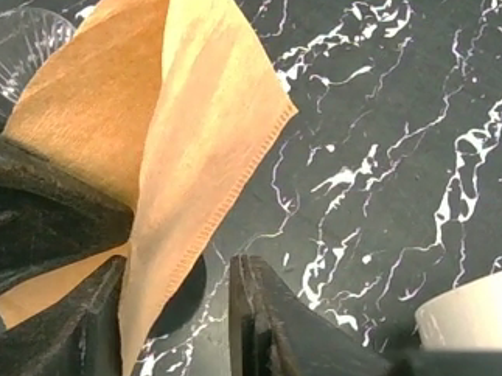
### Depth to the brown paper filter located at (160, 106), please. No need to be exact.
approximately 5 inches

